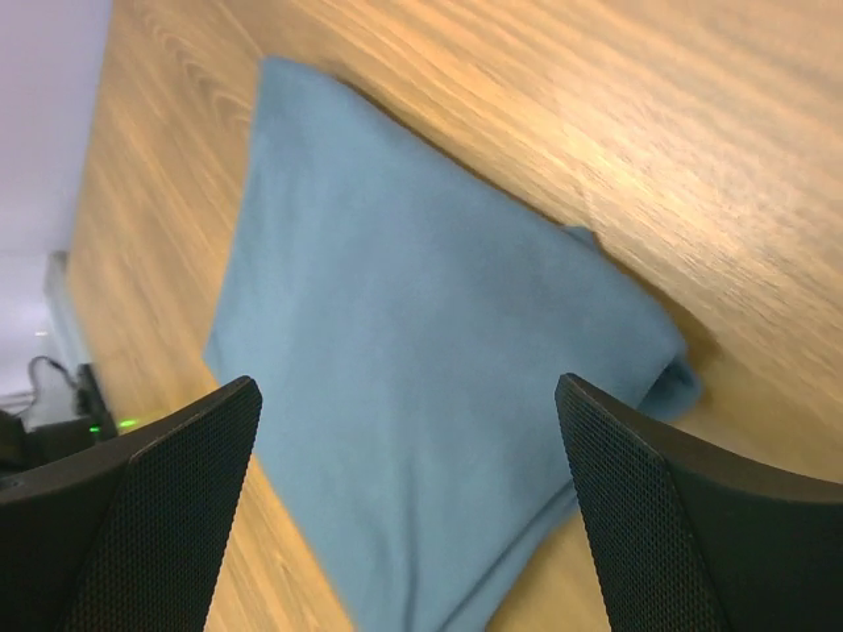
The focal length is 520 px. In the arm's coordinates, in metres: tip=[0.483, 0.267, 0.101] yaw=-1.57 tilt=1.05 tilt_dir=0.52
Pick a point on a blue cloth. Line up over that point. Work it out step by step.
Blue cloth: pixel (405, 312)
Going straight down, the gripper lands at: (537, 364)
Offset right in the image ≈ -0.071 m
Offset up in the image ≈ 0.021 m
Image right, in the arm's axes = (cos(yaw), sin(yaw)) = (cos(-1.57), sin(-1.57)) = (0.001, -1.000)
Image up, in the arm's axes = (-sin(yaw), cos(yaw)) = (1.000, 0.001)
Move = offset right × image right + offset up × image up = -0.071 × (0.001, -1.000) + 0.021 × (1.000, 0.001) = (0.021, 0.071) m
Goal = tip + move = (0.483, 0.267) + (0.021, 0.071) = (0.504, 0.338) m
Length of the move = √(0.021² + 0.071²) = 0.074 m
Lined up already (within 0.02 m)? 0.074 ≥ 0.02, so no
